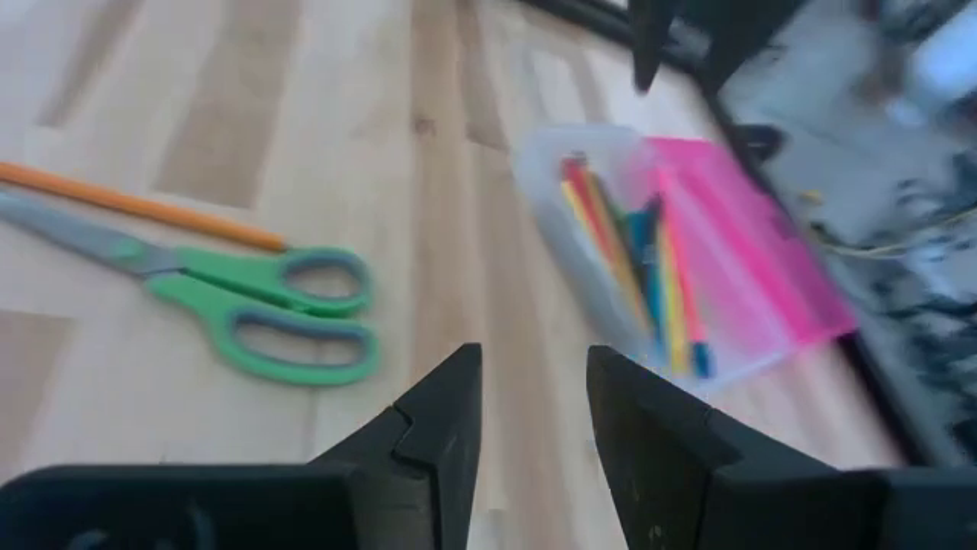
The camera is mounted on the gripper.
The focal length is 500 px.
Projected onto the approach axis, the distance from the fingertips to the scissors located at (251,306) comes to eleven centimetres.
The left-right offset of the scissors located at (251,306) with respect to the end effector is twelve centimetres left.
